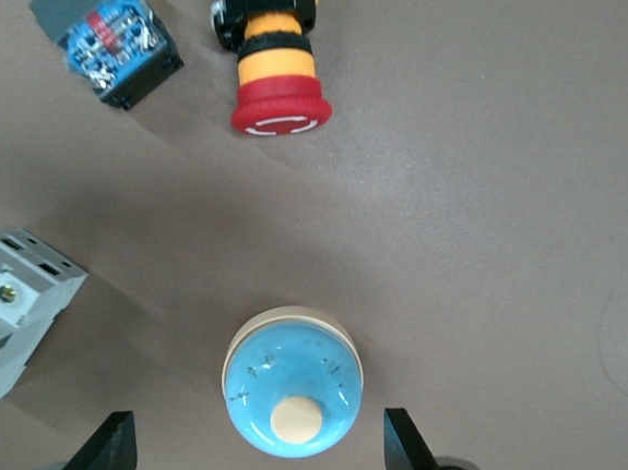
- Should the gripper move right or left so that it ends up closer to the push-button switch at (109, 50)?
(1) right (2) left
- 2
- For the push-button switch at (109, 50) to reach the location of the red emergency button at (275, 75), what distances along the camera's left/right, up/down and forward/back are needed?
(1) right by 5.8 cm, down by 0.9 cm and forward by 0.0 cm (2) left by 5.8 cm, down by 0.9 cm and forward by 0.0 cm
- 1
